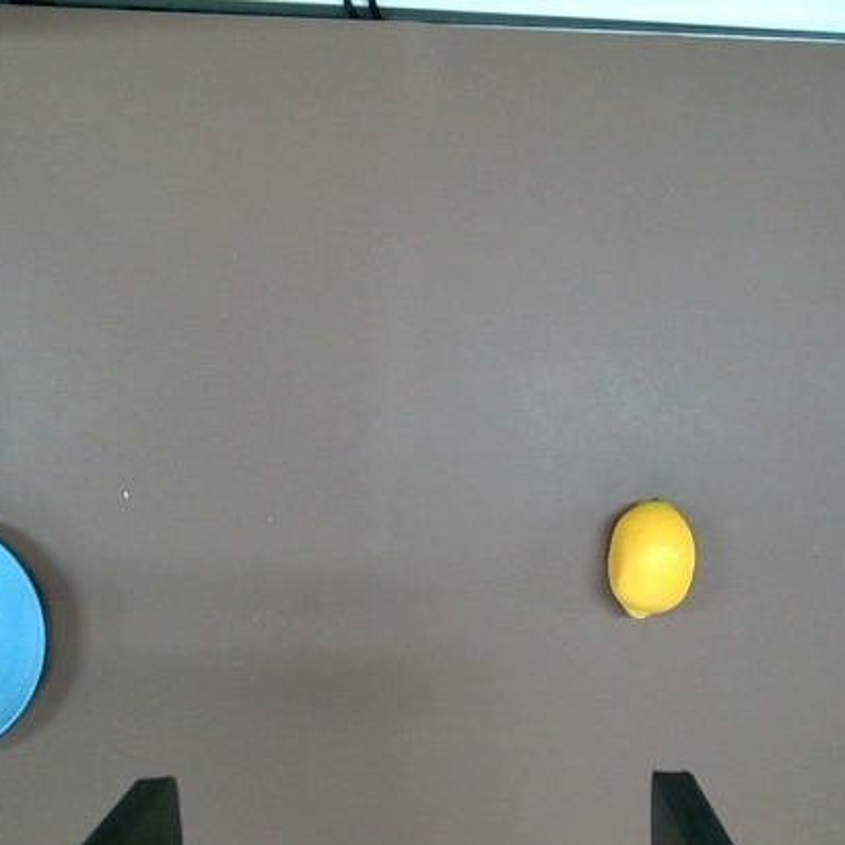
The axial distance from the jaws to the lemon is 422 millimeters.
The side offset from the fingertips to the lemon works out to 151 millimeters to the right.
